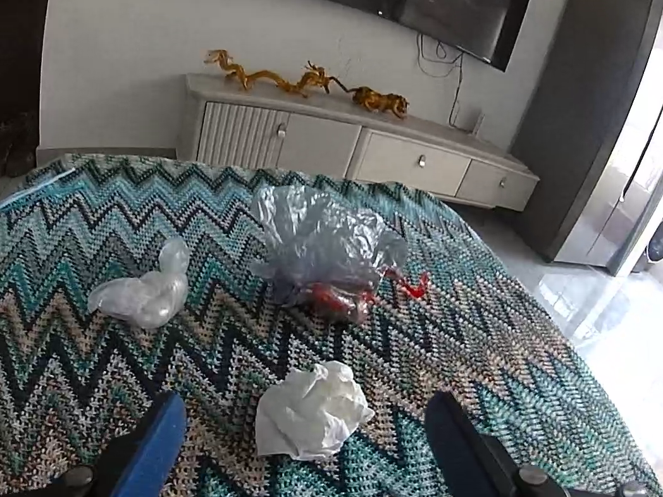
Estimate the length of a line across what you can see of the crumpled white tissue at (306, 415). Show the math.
Actual size ≈ 6.8 cm
Edge pixels: (256, 442), (360, 387)
Size in the image = √((360 - 256)² + (442 - 387)²) = 118 px
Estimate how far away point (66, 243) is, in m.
0.287
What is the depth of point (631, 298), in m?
2.016
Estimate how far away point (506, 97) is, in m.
1.757
